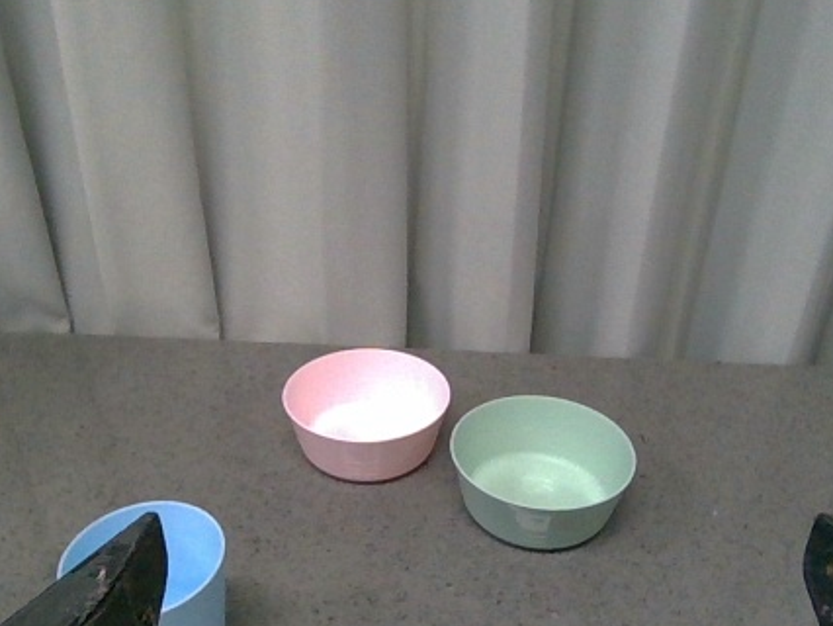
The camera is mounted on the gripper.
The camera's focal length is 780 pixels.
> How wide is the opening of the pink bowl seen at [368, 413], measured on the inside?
11.4 cm
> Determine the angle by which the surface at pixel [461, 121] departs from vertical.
2 degrees
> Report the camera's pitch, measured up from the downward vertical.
63 degrees
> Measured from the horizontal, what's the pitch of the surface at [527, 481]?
6 degrees
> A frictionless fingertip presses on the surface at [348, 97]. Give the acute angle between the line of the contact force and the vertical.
88 degrees
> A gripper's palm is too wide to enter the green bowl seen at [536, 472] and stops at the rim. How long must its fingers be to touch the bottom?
4.3 cm
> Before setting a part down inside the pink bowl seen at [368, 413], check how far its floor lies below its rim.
4.5 cm
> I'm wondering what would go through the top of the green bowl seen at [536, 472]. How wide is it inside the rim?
11.2 cm
